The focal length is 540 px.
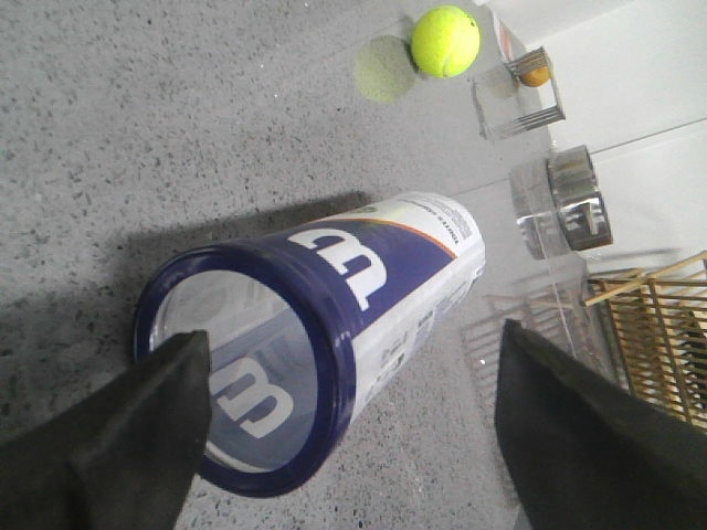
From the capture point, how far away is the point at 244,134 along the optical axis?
25.0 cm

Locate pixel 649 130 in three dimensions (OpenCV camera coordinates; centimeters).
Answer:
(65.7, -25.0, 122.6)

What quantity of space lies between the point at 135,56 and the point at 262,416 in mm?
138

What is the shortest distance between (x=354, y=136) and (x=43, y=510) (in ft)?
1.013

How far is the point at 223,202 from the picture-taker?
8.93 inches

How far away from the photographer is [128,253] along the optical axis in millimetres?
181

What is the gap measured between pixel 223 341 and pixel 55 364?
0.052 m

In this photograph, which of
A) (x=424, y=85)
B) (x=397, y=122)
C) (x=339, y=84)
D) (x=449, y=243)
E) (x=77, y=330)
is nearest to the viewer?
(x=77, y=330)

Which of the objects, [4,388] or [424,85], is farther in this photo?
[424,85]

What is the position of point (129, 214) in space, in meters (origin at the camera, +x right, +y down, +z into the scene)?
(-0.076, -0.010, 0.185)

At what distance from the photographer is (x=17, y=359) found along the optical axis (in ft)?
0.472

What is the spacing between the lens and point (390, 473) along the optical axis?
29.1 centimetres

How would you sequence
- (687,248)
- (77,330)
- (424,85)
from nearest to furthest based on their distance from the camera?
(77,330)
(424,85)
(687,248)

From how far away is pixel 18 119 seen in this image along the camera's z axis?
158 millimetres

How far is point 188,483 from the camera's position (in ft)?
0.350

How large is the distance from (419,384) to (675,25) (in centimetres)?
113.6

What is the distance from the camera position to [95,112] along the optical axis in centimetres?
18.3

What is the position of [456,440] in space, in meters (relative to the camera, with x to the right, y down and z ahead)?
(0.072, 0.137, 0.382)

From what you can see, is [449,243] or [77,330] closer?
[77,330]

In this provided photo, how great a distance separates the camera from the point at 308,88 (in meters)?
0.313

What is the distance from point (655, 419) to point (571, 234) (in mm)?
1123

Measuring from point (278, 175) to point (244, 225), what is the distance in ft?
0.138

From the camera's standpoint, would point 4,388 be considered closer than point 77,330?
Yes
